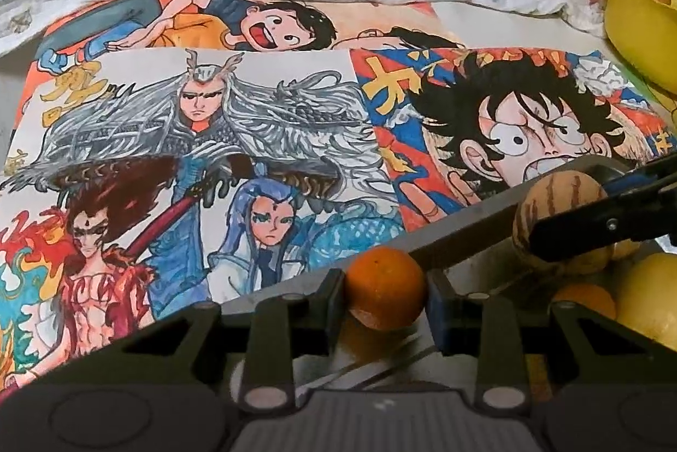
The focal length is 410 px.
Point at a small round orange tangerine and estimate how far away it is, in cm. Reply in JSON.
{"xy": [386, 287], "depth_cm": 14.3}
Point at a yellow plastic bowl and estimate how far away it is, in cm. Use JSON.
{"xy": [655, 48], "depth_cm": 33.6}
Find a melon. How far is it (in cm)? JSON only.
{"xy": [559, 196], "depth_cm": 17.5}
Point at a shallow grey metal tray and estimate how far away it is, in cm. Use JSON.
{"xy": [469, 235], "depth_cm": 20.3}
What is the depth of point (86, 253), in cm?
15.3
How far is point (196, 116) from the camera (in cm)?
23.1
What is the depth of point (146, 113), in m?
0.224
